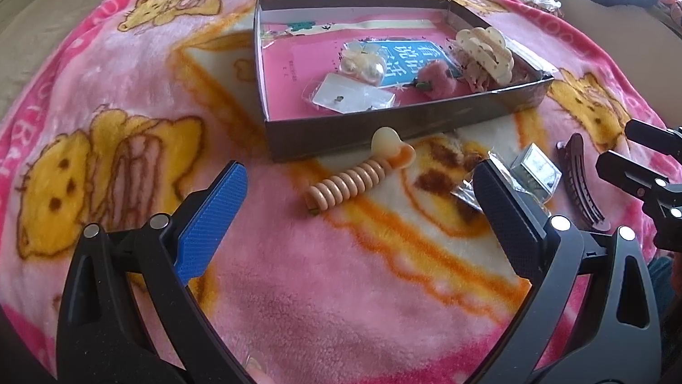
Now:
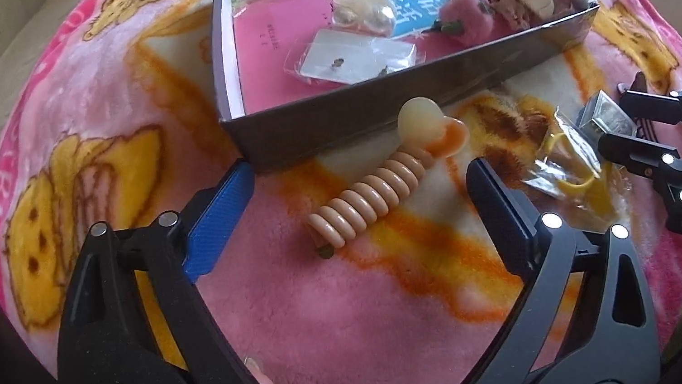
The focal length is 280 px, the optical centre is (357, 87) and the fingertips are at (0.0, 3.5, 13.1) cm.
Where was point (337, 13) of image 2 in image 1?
[343, 63]
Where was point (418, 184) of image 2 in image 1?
[378, 182]
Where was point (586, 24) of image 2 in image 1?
[539, 92]
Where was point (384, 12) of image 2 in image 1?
[377, 67]
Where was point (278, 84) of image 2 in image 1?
[296, 105]
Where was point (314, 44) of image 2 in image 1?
[324, 83]
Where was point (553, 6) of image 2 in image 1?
[511, 76]
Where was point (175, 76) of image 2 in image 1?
[214, 84]
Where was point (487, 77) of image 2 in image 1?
[442, 124]
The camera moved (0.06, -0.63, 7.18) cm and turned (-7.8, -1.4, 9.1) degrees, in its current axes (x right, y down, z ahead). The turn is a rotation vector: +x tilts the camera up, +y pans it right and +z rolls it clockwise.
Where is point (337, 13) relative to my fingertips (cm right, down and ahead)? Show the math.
Match in image 1: (343, 63)
Lens distortion: too large to triangulate
Depth ~ 17.8 cm
Right of the camera = (x - centre x) * depth / focal length = (337 - 357) * 17.8 / 280 = -1.3 cm
Down from the camera = (y - centre y) * depth / focal length = (13 - 87) * 17.8 / 280 = -4.7 cm
Offset = (right, down, depth) - fingertips = (-1.3, -4.7, 17.8) - (0.0, 3.5, 13.1) = (-1.3, -8.2, 4.7) cm
Between the fingers? no
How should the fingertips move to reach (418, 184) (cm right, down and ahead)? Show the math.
Match in image 1: (378, 182)
Lens distortion: small
Corrected for the turn = (378, 182) rotated by (7.8, 1.4, -9.1) degrees = (395, 137)
Shift in y = 137 - 184 = -47 px
Pixels from centre = 137 - 87 = 50 px
Depth = (focal length * move down - pixels from centre * move ahead) / shift = (280 * (-0.63) - 50 * 7.18) / (-47) = (-176.4 - 359) / (-47) = -535.4 / (-47) = 11.4 cm
Right of the camera ~ 2.6 cm
Down from the camera ~ 4.2 cm
Offset = (right, down, depth) - fingertips = (2.6, 4.2, 11.4) - (0.0, 3.5, 13.1) = (2.6, 0.7, -1.7) cm
Between the fingers? maybe
